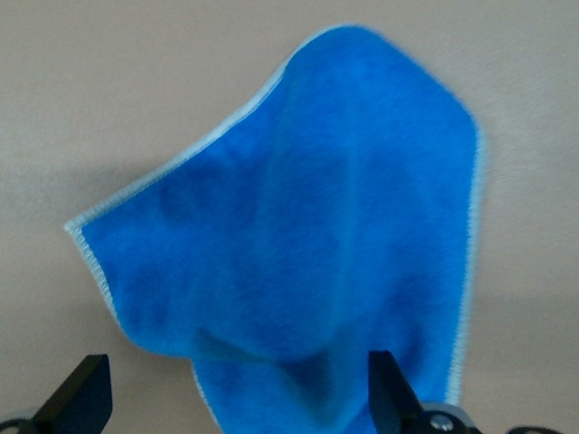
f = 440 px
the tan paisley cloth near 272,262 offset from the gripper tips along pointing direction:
tan paisley cloth not found
